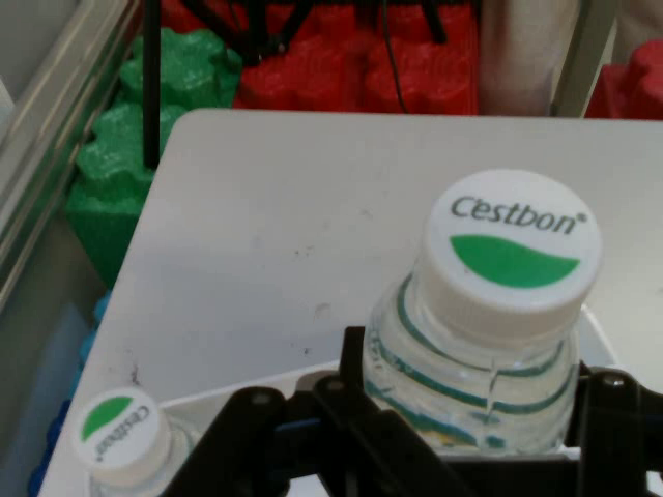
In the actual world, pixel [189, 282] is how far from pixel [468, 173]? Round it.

Roughly 26 cm in a straight line.

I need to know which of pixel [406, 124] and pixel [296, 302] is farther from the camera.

I'd go with pixel [406, 124].

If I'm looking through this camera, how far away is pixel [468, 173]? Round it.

About 56 cm.

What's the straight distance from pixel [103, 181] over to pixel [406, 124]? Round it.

Close to 32 cm.

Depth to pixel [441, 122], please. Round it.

Looks like 60 cm.

